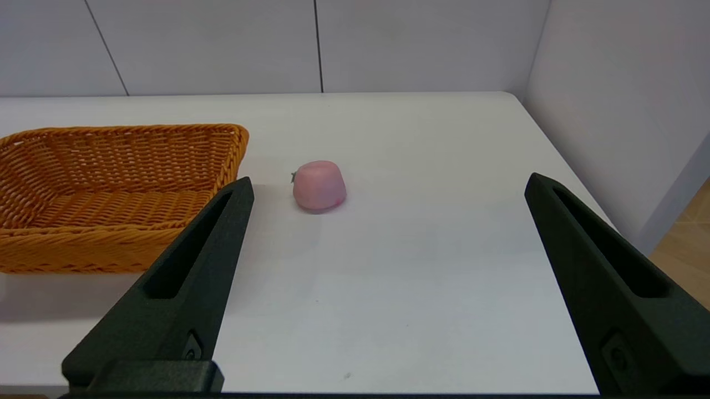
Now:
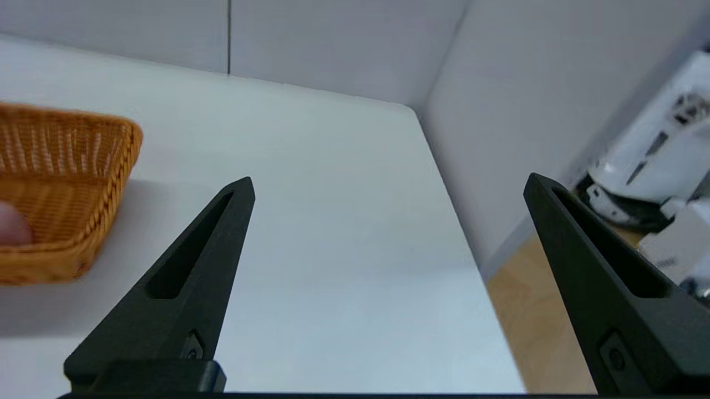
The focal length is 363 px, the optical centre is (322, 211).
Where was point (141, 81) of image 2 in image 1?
[246, 107]
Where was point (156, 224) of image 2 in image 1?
[272, 217]
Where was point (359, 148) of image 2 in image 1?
[464, 135]
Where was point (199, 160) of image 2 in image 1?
[306, 162]
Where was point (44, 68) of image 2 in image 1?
[167, 111]
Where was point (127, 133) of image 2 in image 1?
[235, 138]
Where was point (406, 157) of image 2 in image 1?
[517, 137]
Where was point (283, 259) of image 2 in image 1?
[403, 238]
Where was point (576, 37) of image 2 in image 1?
out of view
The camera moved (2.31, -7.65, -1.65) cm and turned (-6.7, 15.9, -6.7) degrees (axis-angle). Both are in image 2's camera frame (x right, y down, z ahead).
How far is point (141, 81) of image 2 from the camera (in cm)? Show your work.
Same point in image 1: (246, 107)
Lens distortion: too large to triangulate
Depth by eye ≈ 64.5 cm
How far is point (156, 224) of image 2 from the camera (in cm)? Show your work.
Same point in image 1: (272, 217)
Lens distortion: small
Without the rotation = (272, 217) rotated by (6.7, -15.9, 6.7) degrees = (164, 160)
Disparity in y = 160 − 224 = -64 px
Pixels from centre = 160 − 211 = -51 px
Depth = (focal length × move down − pixels from centre × move ahead) / disparity = (363 × (-7.65) − (-51) × (-1.65)) / (-64) = (-2776.95 − 84.15) / (-64) = -2861.1 / (-64) = 44.7 cm
